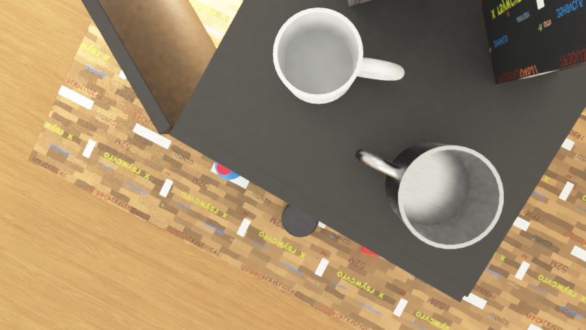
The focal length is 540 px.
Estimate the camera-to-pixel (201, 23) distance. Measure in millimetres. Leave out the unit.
1195

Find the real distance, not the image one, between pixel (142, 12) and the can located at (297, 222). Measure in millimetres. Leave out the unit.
670

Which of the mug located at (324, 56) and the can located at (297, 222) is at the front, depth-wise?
mug

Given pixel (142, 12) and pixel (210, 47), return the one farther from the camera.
pixel (210, 47)

